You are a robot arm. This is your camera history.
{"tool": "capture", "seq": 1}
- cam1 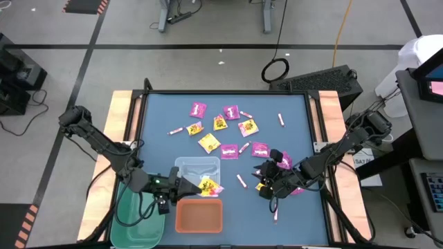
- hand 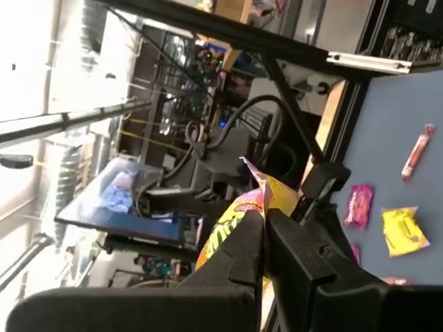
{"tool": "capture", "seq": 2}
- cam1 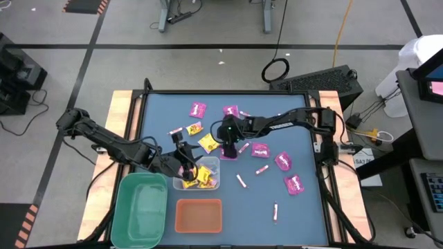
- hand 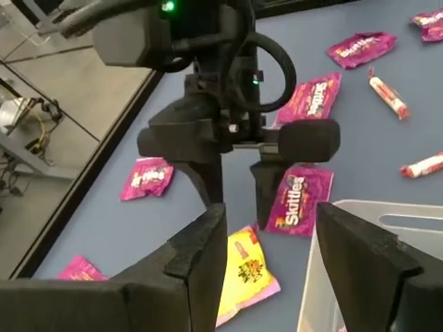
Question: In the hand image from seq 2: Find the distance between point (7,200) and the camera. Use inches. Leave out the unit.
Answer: 87.8

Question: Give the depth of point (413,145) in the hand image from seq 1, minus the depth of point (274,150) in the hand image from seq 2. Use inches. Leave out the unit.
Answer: 7.2

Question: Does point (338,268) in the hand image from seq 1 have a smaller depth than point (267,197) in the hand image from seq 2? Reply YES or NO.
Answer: YES

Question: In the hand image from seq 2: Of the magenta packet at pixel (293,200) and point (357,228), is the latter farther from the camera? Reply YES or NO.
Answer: NO

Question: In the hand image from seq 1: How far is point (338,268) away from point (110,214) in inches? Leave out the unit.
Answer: 45.5

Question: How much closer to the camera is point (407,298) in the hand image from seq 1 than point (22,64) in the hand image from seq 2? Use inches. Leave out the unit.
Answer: 161.7

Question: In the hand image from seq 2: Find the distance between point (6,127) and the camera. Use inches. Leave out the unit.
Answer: 102.5

